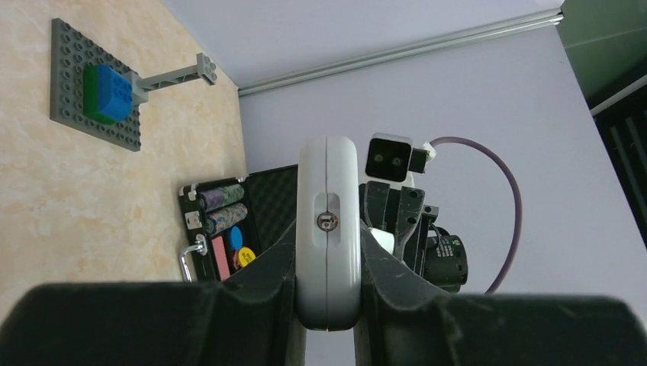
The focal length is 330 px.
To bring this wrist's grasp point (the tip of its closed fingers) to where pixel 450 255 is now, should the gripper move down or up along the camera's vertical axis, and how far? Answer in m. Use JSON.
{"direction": "down", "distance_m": 0.058}

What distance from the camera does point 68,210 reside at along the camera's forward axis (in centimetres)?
35.6

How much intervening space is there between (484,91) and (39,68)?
3.098 feet

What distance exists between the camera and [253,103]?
102.9 centimetres

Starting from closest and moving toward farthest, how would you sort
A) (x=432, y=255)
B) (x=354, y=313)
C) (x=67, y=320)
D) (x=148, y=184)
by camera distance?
(x=67, y=320) < (x=354, y=313) < (x=432, y=255) < (x=148, y=184)

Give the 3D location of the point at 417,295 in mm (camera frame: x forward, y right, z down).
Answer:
(74, 20, 25)

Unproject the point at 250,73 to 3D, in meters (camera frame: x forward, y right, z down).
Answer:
(0.962, -0.228, -0.320)

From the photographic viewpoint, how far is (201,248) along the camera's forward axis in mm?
550

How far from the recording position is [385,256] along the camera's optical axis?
0.342 ft

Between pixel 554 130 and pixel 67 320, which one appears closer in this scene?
pixel 67 320

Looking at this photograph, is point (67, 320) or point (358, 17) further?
point (358, 17)

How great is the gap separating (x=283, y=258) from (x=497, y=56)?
1038 mm

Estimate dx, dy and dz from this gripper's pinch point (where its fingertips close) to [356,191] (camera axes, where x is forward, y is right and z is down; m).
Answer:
(-0.051, 0.008, -0.017)

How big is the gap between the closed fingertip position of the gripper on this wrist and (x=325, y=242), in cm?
5.9

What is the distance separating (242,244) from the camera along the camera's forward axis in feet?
2.399

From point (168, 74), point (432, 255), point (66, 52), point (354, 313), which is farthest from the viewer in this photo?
point (168, 74)

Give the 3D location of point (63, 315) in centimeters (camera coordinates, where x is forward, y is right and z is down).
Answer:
(3.3, -2.7, 1.3)

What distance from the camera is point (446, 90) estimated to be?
36.80 inches

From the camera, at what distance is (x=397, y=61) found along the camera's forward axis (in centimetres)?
97.8

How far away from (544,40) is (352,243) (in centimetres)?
109.7

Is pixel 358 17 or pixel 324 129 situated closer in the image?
pixel 358 17

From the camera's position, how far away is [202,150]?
2.248 ft

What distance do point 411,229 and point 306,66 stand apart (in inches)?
32.44

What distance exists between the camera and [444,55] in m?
0.957

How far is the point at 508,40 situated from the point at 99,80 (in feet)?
3.267

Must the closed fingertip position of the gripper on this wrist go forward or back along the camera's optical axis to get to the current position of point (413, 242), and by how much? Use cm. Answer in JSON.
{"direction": "forward", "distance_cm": 13.4}

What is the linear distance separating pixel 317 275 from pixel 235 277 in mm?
21
